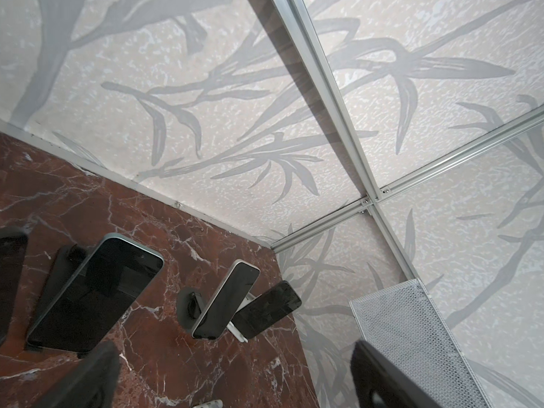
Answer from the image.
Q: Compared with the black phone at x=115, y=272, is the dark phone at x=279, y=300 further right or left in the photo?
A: right
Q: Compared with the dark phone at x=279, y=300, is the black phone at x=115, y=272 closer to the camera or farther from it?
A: closer
